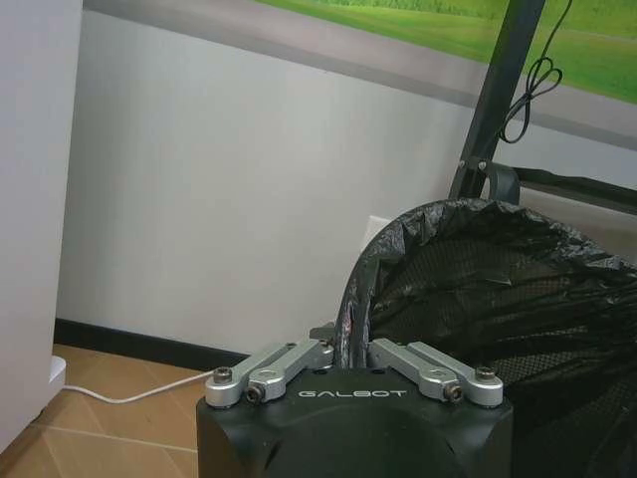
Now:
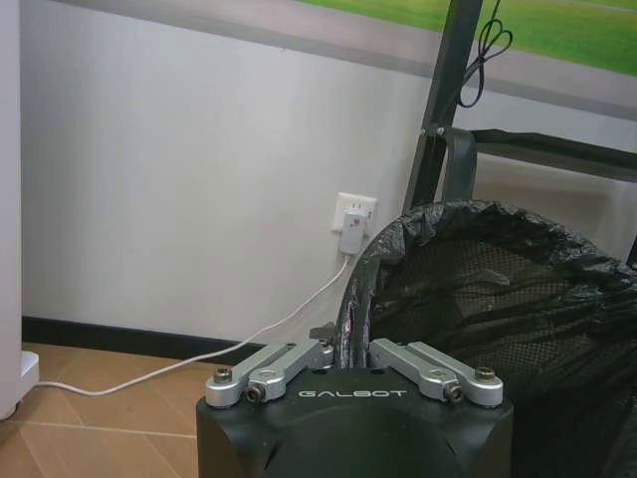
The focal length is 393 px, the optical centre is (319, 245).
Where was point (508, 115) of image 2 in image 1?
[548, 148]
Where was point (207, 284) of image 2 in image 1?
[232, 298]
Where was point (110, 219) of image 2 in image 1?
[143, 228]
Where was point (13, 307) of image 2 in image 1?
[48, 314]
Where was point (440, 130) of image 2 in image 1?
[482, 165]
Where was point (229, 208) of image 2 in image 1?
[260, 225]
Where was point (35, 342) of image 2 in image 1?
[63, 343]
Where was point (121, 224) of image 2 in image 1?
[153, 234]
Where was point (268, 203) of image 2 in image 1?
[299, 222]
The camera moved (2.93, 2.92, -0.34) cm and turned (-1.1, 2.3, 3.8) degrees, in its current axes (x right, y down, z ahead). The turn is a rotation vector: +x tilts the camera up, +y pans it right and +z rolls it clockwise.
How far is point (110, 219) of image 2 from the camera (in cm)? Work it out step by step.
In image 1: (143, 228)
Lens distortion: small
Without the rotation = (143, 228) rotated by (1.1, -2.3, -3.8) degrees = (123, 233)
Disparity in y = 233 - 219 = 14 px
Pixels from centre = 233 - 245 = -12 px
Depth = (focal length · move down - pixels from centre · move ahead) / disparity = (393 · 2.92 - (-12) · (-0.34)) / 14 = (1147.56 - 4.08) / 14 = 1143.48 / 14 = 81.7 cm
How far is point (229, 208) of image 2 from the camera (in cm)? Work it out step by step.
In image 1: (260, 225)
Lens distortion: small
Without the rotation = (260, 225) rotated by (1.1, -2.3, -3.8) degrees = (242, 222)
Disparity in y = 222 - 208 = 14 px
Pixels from centre = 222 - 245 = -23 px
Depth = (focal length · move down - pixels from centre · move ahead) / disparity = (393 · 2.92 - (-23) · (-0.34)) / 14 = (1147.56 - 7.82) / 14 = 1139.74 / 14 = 81.4 cm
